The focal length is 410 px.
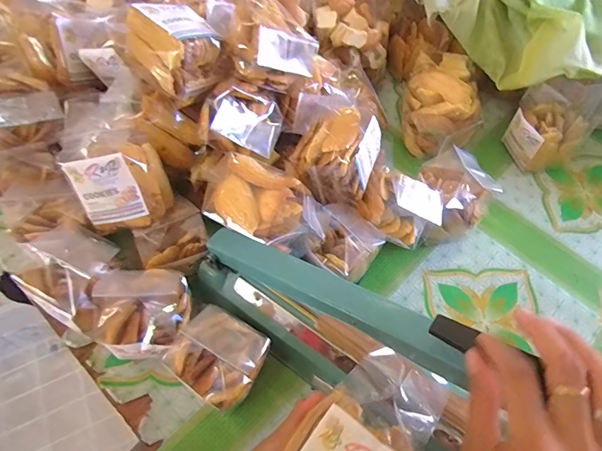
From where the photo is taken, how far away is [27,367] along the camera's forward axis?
1.09m

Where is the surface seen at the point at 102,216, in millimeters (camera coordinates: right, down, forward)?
(-222, -10, 469)

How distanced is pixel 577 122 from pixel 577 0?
0.17 metres

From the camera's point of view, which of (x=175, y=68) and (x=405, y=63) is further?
(x=405, y=63)

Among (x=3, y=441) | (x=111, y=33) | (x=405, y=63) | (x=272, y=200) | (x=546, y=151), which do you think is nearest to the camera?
(x=272, y=200)

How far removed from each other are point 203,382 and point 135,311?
103mm

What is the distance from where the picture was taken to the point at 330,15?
0.63 meters

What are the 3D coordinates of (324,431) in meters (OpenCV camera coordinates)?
(0.017, 0.151, 0.300)

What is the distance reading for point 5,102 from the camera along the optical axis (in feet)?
1.54

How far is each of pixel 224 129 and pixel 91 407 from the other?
2.959 feet

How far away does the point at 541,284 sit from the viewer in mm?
553

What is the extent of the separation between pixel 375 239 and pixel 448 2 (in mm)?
385

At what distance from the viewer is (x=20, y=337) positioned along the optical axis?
3.510 ft

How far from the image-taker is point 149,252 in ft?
1.54

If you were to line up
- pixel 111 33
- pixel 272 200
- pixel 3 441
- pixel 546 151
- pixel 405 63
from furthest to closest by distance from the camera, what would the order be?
pixel 3 441 > pixel 405 63 > pixel 546 151 > pixel 111 33 > pixel 272 200

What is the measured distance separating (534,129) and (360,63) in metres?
0.28

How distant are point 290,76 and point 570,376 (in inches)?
17.02

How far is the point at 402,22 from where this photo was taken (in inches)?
27.81

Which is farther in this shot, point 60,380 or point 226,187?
point 60,380

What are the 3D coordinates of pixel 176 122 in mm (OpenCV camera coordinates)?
(-153, -127, 514)

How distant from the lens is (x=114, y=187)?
1.487 feet

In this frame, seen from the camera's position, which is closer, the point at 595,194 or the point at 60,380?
the point at 595,194

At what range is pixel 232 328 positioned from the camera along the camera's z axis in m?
0.43
